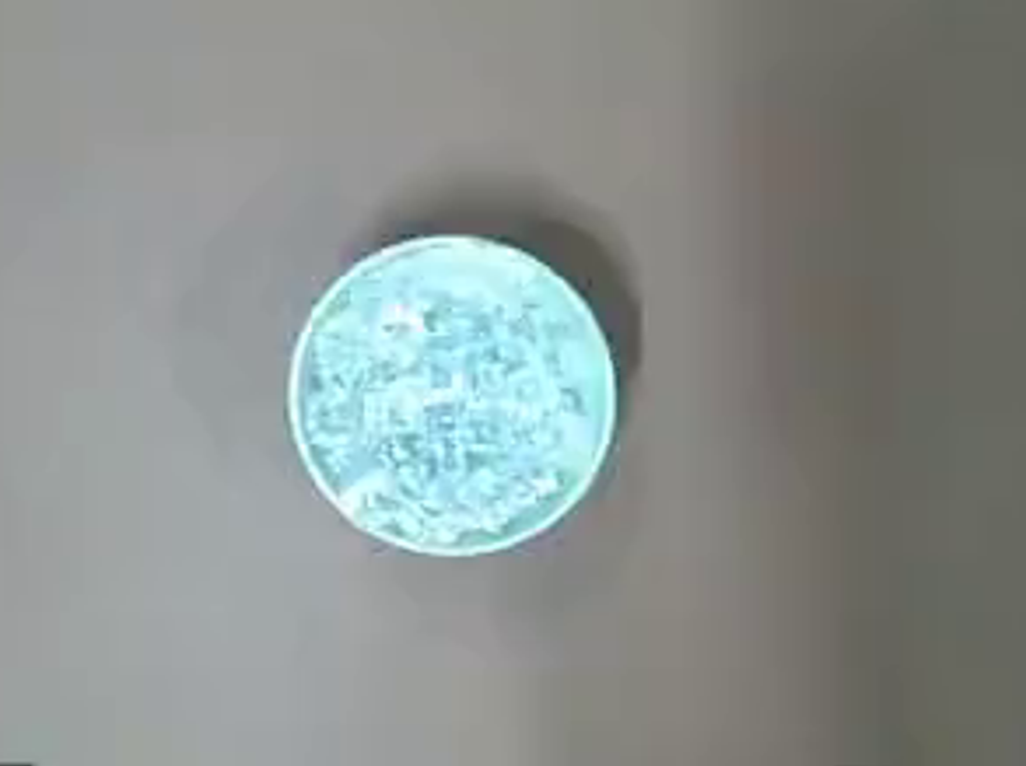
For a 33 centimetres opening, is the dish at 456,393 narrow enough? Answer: Yes.
